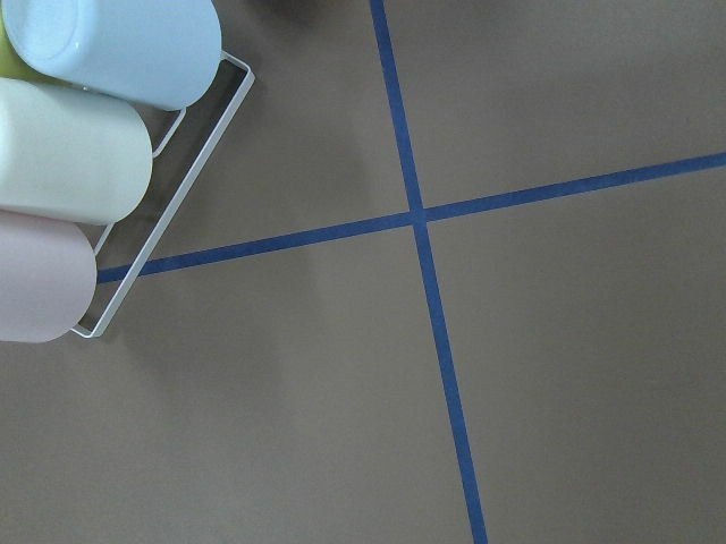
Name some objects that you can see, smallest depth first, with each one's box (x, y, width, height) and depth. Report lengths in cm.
- yellow cup: [0, 16, 60, 67], 25.4 cm
- light blue cup: [1, 0, 220, 110], 27.4 cm

